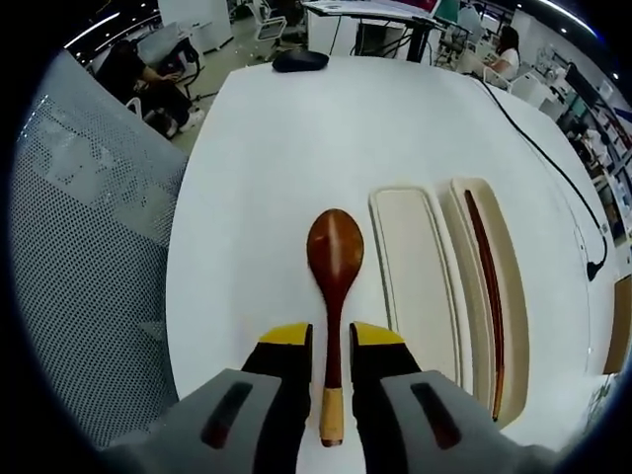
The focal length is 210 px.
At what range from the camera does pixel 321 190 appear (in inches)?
6.86

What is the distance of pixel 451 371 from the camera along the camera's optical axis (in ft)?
0.363

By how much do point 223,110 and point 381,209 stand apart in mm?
259

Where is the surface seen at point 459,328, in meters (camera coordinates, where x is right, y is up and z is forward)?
(0.103, -0.075, 0.125)

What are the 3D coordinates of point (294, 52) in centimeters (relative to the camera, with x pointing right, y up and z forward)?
(-5.6, 31.4, 26.4)

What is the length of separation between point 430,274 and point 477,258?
0.041 metres

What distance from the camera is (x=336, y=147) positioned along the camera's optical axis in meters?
0.196

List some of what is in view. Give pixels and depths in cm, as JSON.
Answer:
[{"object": "case", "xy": [420, 286], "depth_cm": 14.0}, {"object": "chopsticks", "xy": [492, 287], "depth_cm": 12.9}, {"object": "spoon", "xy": [335, 262], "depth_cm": 13.6}]

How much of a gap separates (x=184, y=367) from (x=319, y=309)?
0.126 metres

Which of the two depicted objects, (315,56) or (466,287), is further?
(315,56)

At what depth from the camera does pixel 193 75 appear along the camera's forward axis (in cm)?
130.8

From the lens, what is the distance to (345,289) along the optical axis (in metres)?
0.134

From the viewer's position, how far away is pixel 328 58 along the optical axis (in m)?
0.279

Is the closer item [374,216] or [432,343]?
[432,343]

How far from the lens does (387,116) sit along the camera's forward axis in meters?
0.222

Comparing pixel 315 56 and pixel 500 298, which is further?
pixel 315 56

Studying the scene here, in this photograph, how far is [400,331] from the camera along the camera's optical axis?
0.127 meters

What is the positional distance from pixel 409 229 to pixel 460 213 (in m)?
0.049
